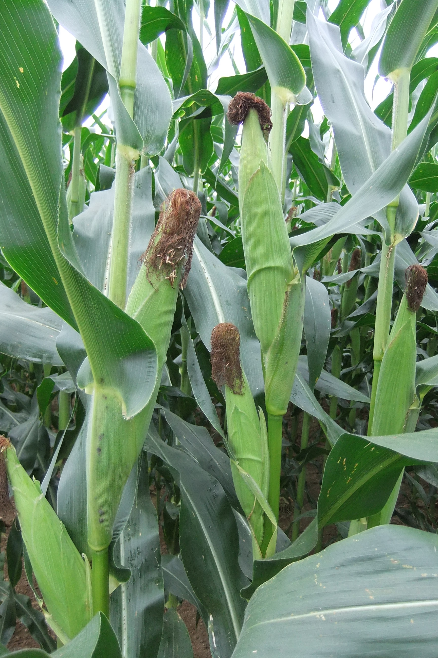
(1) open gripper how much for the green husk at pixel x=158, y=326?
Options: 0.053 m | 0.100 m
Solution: 0.053 m
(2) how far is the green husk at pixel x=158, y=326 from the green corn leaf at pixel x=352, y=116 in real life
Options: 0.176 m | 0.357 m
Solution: 0.357 m
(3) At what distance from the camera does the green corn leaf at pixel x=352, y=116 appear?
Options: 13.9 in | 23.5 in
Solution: 23.5 in
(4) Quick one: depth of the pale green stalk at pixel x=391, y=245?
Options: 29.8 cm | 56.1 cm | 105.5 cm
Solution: 56.1 cm
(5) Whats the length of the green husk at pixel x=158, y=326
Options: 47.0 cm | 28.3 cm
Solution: 28.3 cm
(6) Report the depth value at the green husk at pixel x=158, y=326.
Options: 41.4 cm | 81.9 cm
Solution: 41.4 cm
